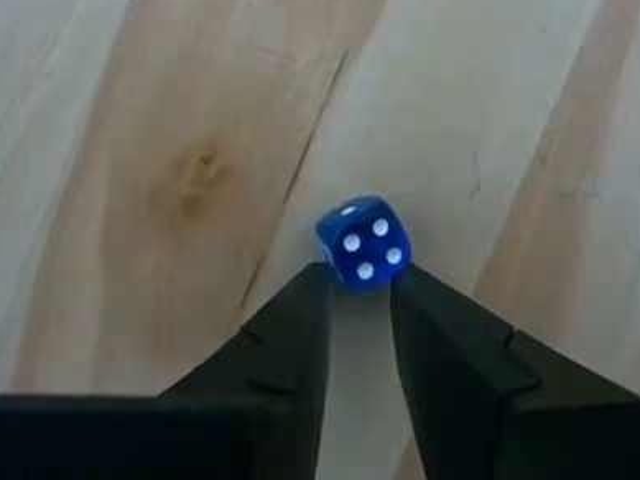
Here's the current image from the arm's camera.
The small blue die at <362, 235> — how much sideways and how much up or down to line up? 0.001 meters left and 0.013 meters up
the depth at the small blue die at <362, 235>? 0.100 meters
